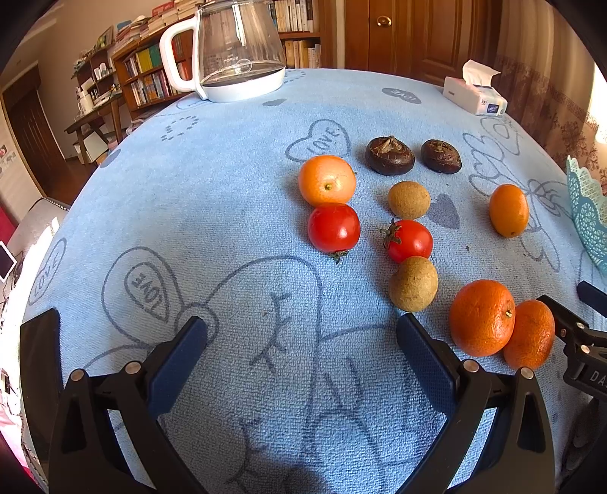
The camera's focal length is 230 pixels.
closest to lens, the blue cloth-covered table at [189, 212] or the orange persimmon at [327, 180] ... The orange persimmon
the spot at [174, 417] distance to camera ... 79 mm
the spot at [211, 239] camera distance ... 143 mm
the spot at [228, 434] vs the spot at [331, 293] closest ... The spot at [228, 434]
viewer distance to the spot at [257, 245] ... 139 mm
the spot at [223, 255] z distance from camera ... 136 mm
